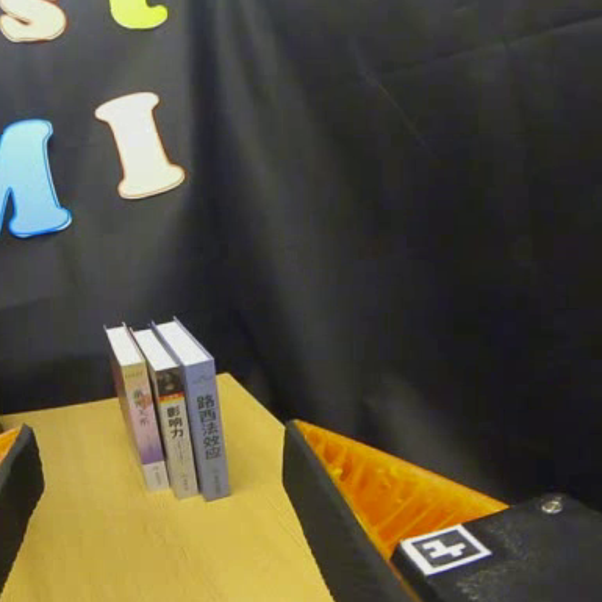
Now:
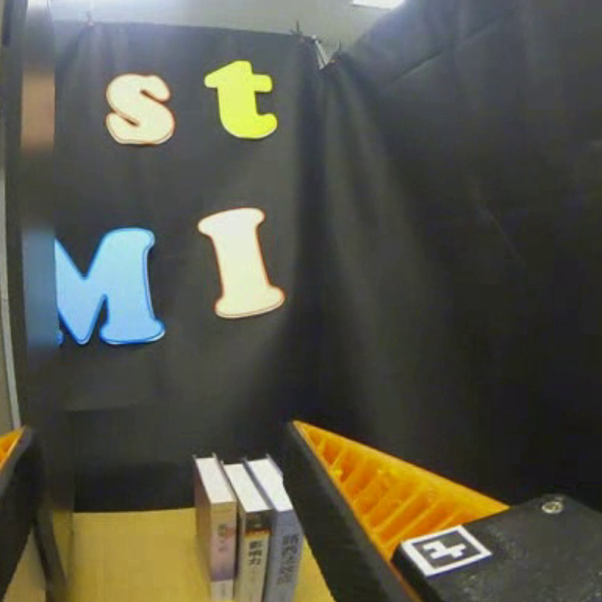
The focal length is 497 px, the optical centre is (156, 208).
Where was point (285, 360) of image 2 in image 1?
[190, 236]
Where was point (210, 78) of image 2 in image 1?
out of view
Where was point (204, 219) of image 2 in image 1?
[100, 106]
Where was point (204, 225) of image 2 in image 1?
[100, 112]
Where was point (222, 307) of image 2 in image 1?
[125, 189]
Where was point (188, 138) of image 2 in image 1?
[81, 32]
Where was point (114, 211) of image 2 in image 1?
[10, 106]
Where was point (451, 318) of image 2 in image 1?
[346, 181]
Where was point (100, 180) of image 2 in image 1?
out of view
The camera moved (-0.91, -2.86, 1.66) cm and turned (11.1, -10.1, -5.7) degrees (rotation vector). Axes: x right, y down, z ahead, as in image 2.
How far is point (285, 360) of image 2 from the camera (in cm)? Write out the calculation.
In image 1: (190, 236)
Lens distortion: too large to triangulate
Estimated depth ≈ 39.2 cm
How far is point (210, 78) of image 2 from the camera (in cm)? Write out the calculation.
In image 1: out of view, so can't triangulate
Estimated depth ≈ 50.3 cm
